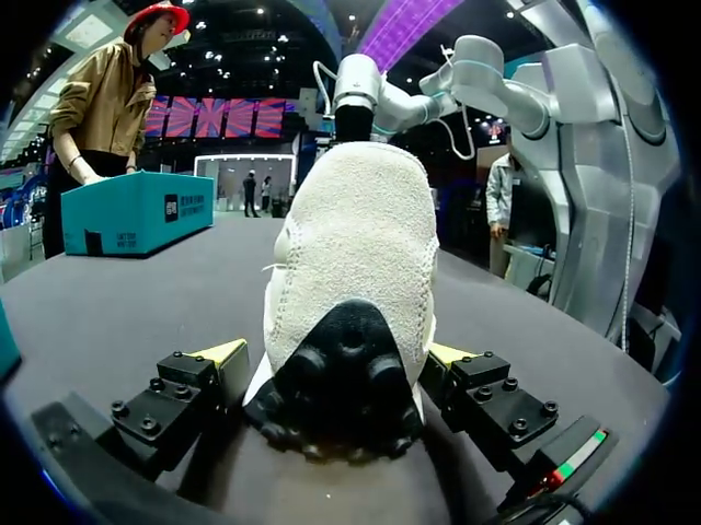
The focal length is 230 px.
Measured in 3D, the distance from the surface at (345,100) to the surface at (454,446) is 46.0 centimetres.
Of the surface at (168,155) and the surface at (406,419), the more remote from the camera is the surface at (168,155).
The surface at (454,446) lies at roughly 7.7 centimetres from the camera.
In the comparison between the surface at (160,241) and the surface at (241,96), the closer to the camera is the surface at (160,241).
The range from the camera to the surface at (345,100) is 33.6 centimetres.
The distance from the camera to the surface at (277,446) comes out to 7.7 centimetres.
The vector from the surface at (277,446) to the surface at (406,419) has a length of 6.0 centimetres.
